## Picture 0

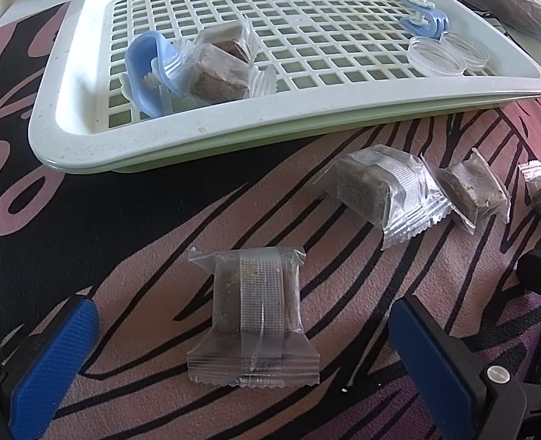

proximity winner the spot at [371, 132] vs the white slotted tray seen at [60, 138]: white slotted tray seen at [60, 138]
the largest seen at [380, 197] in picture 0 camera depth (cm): 11.5
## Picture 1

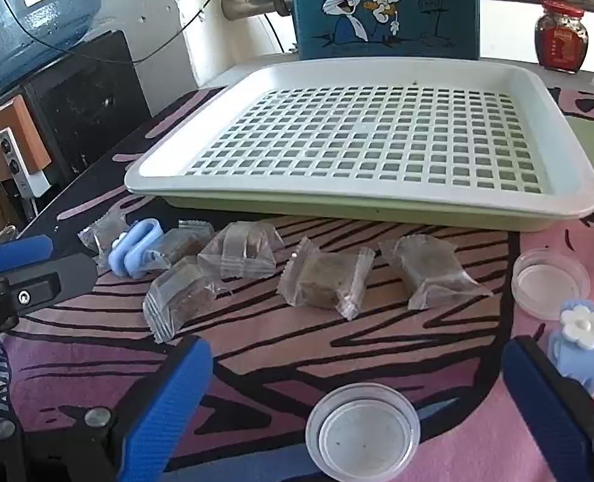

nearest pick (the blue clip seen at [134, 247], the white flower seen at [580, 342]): white flower
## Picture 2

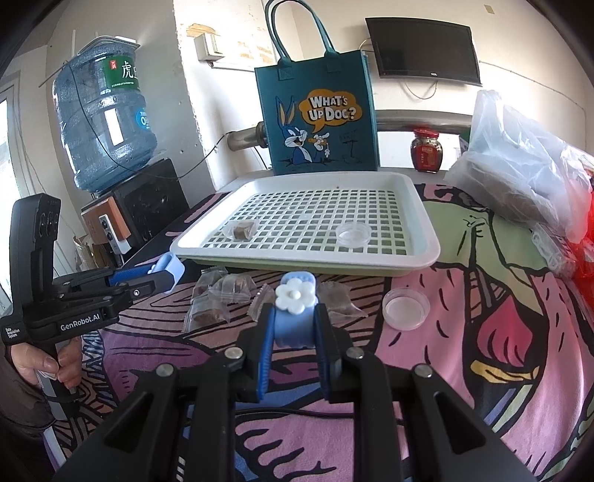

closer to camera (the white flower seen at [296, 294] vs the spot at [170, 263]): white flower seen at [296, 294]
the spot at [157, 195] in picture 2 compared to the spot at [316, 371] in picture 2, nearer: spot at [316, 371] in picture 2
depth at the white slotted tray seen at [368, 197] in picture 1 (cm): 18.7
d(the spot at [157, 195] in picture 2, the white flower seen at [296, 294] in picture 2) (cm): 53.6
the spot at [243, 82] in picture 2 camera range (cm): 63.3
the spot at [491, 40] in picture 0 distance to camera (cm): 20.7
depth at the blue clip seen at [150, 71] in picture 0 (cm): 13.9
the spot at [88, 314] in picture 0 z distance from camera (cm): 10.0
